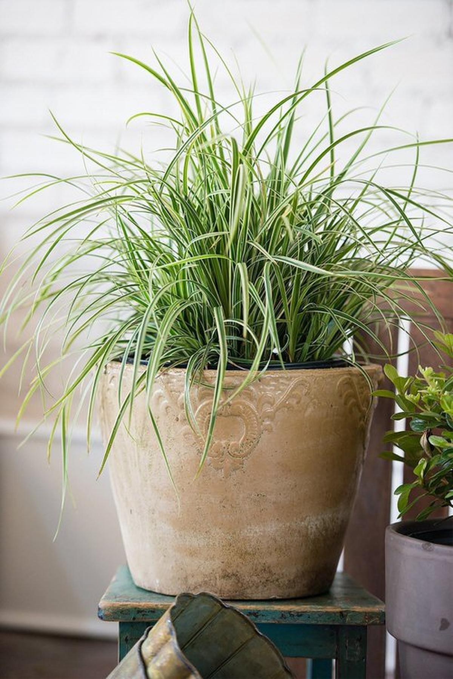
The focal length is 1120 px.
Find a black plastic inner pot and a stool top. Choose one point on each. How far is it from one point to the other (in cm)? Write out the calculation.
Black plastic inner pot: at (269, 366), depth ≈ 119.7 cm
Stool top: at (269, 610), depth ≈ 118.1 cm
Offset across the image ≈ 25.6 cm
Depth offset = 119.7 - 118.1 = 1.6 cm
Straight-line distance = √(offset across the image² + depth offset²) = √(25.6² + 1.6²) = 25.6 cm
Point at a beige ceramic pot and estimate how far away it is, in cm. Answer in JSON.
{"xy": [240, 481], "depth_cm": 117.3}
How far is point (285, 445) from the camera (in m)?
1.172
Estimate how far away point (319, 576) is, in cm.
123.0
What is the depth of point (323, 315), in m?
1.243
